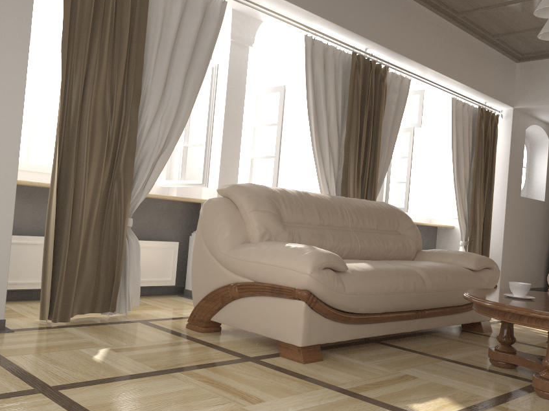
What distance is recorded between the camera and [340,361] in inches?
114

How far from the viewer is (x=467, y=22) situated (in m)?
5.93

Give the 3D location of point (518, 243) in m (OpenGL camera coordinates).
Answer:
(3.12, -0.48, -7.33)

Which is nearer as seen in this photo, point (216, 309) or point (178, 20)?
point (216, 309)

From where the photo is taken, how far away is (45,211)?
397 centimetres

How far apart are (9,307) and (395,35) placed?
3.87m

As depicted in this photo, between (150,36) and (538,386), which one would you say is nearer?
(538,386)

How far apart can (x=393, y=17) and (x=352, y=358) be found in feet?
11.2

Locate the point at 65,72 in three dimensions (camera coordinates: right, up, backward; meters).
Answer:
(-1.18, 0.75, -3.26)

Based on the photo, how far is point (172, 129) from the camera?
12.6ft

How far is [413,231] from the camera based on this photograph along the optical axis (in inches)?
173

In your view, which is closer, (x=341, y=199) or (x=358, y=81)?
(x=341, y=199)

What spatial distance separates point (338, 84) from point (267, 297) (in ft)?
8.53

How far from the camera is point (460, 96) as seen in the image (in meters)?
6.45

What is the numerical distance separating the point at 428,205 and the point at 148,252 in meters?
4.47

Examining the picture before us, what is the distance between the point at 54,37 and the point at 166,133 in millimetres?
1147

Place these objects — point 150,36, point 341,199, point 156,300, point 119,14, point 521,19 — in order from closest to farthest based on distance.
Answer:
point 119,14 → point 150,36 → point 341,199 → point 156,300 → point 521,19

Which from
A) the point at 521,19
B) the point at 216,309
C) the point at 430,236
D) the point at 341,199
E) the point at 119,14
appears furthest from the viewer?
the point at 430,236

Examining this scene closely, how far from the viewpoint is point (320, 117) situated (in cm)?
485

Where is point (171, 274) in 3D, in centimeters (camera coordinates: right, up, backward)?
(-82, -55, -457)

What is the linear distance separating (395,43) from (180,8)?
7.41 feet

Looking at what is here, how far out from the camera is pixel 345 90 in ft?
16.6

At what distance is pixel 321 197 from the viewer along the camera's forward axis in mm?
3902
